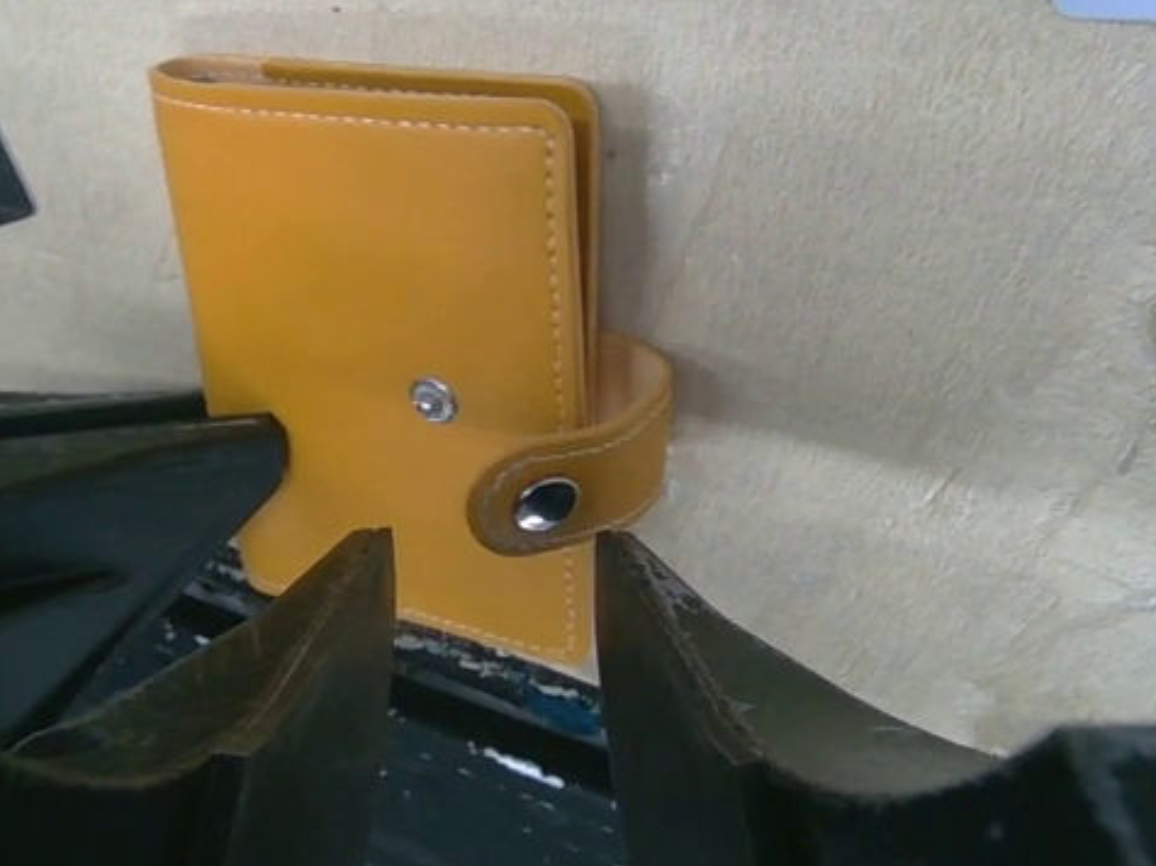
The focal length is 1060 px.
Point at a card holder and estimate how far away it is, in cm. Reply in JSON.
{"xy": [380, 186], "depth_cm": 15.6}
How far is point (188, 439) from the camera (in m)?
0.183
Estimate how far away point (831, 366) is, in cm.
16.0
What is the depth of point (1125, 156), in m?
0.130
